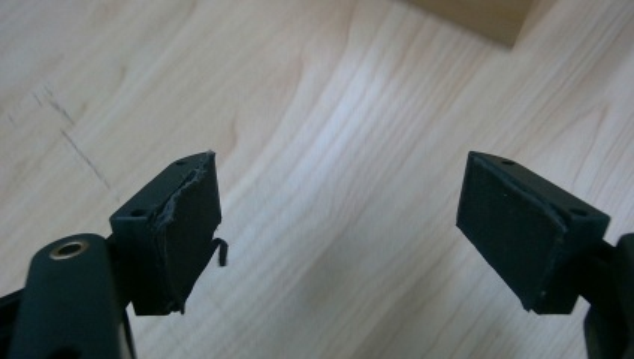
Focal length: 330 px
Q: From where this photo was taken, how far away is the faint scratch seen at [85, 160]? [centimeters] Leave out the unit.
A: 18
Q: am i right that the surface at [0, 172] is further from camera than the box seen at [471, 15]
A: Yes
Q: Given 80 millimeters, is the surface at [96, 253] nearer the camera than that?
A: Yes
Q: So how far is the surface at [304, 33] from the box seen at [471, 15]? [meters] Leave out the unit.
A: 0.09
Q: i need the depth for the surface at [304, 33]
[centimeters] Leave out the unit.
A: 18
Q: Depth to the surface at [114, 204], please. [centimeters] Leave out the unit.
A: 17
